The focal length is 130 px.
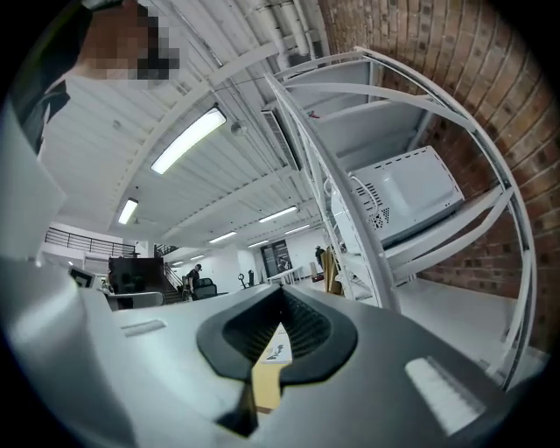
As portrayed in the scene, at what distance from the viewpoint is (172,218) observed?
2.988m

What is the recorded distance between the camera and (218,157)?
1.877 meters

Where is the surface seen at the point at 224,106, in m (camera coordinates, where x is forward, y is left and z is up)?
(1.191, 0.705, 1.336)

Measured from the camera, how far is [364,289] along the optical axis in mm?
1083

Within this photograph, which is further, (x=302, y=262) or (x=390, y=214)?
(x=302, y=262)

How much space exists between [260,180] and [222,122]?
1597 mm

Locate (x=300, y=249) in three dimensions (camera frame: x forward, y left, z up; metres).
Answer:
(5.383, -0.677, -1.258)

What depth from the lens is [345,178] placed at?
230 millimetres

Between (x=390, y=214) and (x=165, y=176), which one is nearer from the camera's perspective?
(x=390, y=214)

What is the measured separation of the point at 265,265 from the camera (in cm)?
522.9

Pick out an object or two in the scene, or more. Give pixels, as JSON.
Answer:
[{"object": "white book", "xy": [276, 350]}]

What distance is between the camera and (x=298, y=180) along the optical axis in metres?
3.121

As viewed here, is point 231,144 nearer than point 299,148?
No

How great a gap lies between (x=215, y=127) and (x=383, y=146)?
143.1cm

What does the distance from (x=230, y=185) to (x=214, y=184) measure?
333 millimetres

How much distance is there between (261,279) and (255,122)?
17.088 ft

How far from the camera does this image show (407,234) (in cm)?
28.8

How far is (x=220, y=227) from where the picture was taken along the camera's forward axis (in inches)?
171.04
